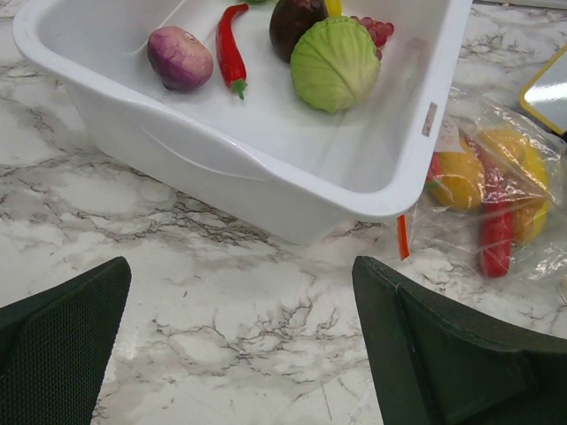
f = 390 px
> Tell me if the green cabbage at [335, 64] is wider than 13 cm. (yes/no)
no
